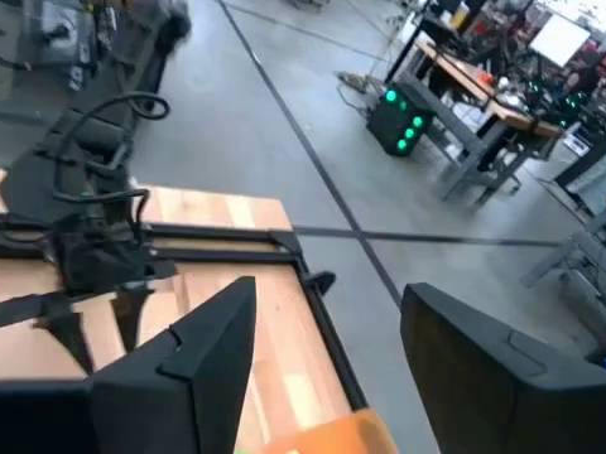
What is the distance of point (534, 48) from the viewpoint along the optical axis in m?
3.482

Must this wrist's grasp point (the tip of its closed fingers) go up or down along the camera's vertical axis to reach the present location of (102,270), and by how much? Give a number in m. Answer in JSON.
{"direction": "down", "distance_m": 0.026}

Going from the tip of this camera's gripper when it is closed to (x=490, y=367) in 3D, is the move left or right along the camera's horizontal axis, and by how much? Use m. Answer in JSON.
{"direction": "right", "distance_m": 0.022}

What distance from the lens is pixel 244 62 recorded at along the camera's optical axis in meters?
3.736

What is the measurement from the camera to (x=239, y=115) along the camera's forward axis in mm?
2976

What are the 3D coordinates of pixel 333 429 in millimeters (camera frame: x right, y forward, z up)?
(41, 545, -269)

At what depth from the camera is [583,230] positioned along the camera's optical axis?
2.787m

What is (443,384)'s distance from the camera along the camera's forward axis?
0.269ft

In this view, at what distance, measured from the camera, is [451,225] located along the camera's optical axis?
3214mm

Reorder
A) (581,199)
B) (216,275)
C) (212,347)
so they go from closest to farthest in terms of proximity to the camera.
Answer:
(212,347)
(216,275)
(581,199)

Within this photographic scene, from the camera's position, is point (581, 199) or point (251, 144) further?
point (581, 199)

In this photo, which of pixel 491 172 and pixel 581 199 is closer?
pixel 491 172

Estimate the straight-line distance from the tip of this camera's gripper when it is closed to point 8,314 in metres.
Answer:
0.362

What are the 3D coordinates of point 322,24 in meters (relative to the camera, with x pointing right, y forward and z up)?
(0.270, 5.643, 2.806)

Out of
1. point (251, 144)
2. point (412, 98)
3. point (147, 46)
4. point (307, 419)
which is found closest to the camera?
point (147, 46)

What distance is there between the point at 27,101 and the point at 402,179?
261.7cm

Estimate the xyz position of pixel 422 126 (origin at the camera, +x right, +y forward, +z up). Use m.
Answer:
(1.033, 3.569, 0.872)

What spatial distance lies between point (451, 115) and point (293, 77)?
1531 millimetres

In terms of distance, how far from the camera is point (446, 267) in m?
2.718

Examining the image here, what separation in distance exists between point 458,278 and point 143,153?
2.085 metres

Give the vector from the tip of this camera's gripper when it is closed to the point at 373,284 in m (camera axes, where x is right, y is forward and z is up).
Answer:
(0.374, 2.147, -0.295)

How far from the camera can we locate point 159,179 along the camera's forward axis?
6.905ft

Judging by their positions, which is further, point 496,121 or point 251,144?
point 496,121

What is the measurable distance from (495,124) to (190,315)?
136.01 inches

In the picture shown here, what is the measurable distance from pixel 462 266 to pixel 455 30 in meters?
2.317

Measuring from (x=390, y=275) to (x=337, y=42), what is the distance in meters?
4.008

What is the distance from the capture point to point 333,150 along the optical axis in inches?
127.30
